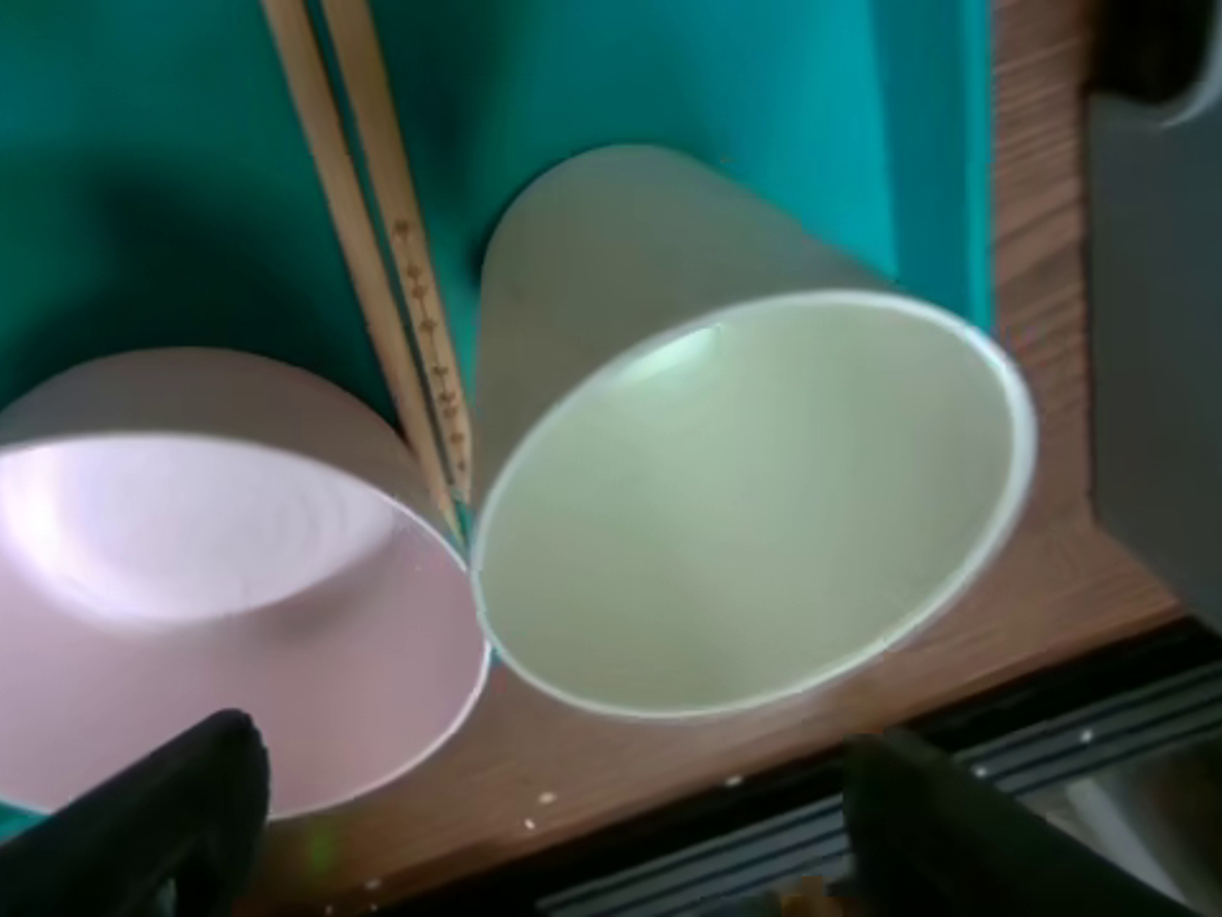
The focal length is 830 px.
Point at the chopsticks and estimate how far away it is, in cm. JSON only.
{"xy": [390, 281], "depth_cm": 16.9}
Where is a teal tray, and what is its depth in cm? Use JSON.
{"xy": [47, 177], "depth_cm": 14.6}
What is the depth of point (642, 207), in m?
0.128
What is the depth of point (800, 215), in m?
0.176
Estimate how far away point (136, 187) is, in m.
0.150
